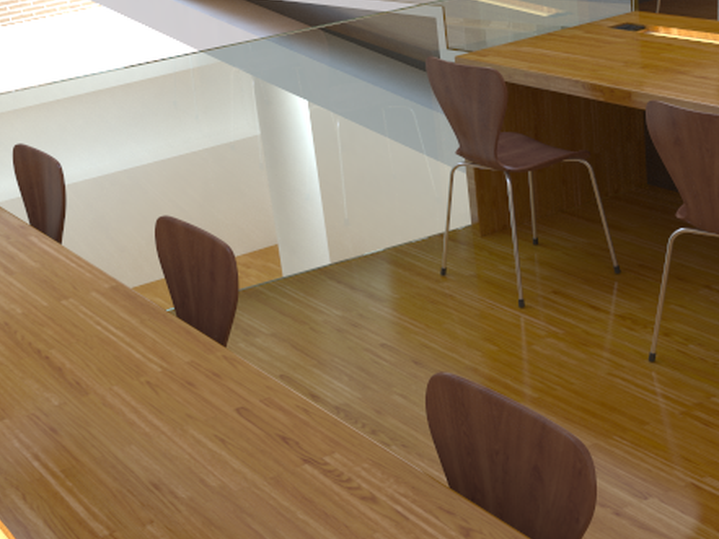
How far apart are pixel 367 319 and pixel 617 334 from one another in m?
0.76

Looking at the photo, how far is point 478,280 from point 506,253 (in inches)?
9.7

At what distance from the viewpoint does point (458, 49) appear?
15.6 feet

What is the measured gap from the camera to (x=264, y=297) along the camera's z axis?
4544mm

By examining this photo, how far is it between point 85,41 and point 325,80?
37.2 feet

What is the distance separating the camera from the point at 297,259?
4.68m

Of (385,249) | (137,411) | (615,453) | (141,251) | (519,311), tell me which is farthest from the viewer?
(385,249)

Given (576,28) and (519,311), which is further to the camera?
(576,28)

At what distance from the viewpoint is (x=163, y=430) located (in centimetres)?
226

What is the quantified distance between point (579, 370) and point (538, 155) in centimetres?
84

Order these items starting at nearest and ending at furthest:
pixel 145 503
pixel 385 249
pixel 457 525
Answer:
pixel 457 525, pixel 145 503, pixel 385 249

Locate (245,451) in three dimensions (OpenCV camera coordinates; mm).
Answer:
(-170, 273, 2148)

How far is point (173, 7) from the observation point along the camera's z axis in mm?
7738

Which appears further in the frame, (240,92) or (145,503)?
(240,92)

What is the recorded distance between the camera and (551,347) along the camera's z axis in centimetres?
389

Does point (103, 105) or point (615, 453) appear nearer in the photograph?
point (615, 453)

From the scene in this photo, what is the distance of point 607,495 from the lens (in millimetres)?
3096

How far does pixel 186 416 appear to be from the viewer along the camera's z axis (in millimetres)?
2298

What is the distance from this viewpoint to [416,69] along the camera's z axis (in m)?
4.71

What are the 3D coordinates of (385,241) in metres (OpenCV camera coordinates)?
(0.09, -0.09, 4.81)

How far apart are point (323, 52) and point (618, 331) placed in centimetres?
133

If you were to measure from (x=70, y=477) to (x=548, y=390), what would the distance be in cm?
175

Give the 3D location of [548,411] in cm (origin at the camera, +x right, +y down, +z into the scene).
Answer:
(46, 35, 352)
